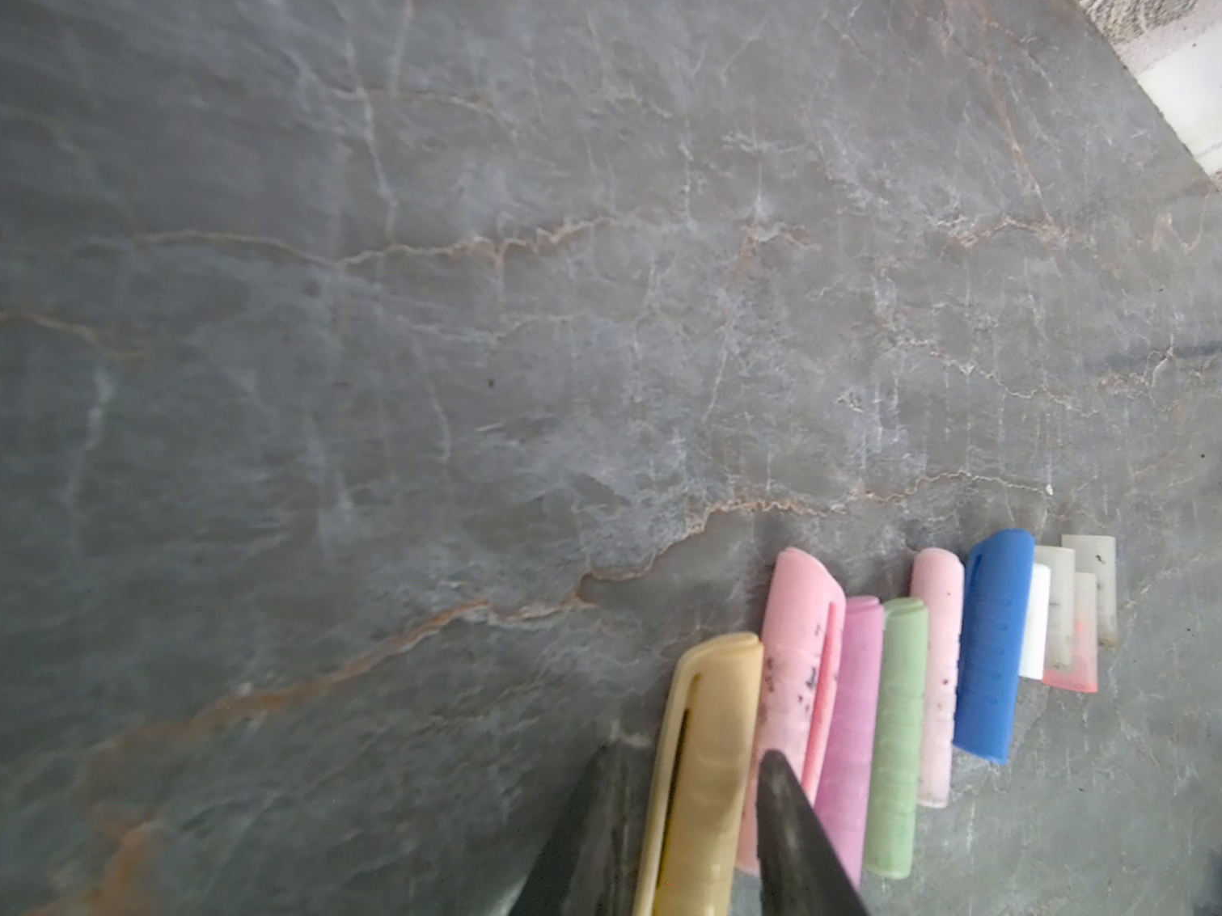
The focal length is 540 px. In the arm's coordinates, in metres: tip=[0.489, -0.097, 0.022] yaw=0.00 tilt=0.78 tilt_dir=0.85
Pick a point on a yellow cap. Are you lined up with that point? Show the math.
Yellow cap: at (703, 808)
Going straight down, the gripper lands at: (657, 760)
Error right in the image ≈ 0.006 m
Error up in the image ≈ -0.007 m
Image right, in the arm's axes = (cos(yaw), sin(yaw)) = (cos(0.00), sin(0.00)) = (1.000, 0.000)
Image up, in the arm's axes = (-sin(yaw), cos(yaw)) = (0.000, 1.000)
Move = error right × image right + error up × image up = 0.006 × (1.000, 0.000) + (-0.007) × (0.000, 1.000) = (0.006, -0.007) m
Target = tip + move = (0.489, -0.097) + (0.006, -0.007) = (0.495, -0.104) m
Length of the move = √(0.006² + (-0.007)²) = 0.009 m
Lined up (within 0.02 m)? 0.009 < 0.02, so yes
